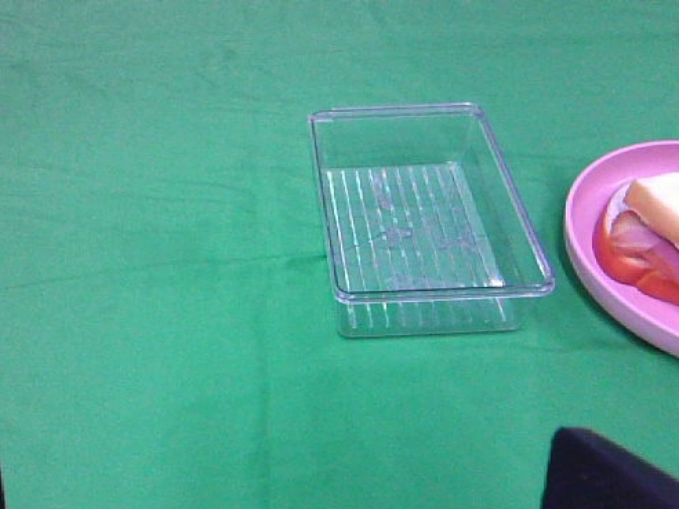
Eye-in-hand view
The sideways correction needed to align the end effector with the bread slice is 25.8 centimeters right.
The gripper's remaining advance to be level with the bread slice is 32.0 centimeters.
